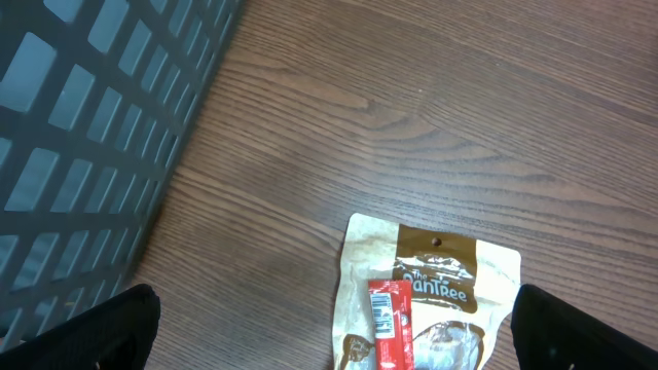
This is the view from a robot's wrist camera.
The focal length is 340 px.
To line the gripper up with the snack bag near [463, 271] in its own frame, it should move 11.1 cm to the right and 11.4 cm down.
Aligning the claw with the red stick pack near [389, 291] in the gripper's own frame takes 4.6 cm to the right and 11.6 cm down.
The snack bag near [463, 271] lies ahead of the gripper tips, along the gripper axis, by 14.7 cm.
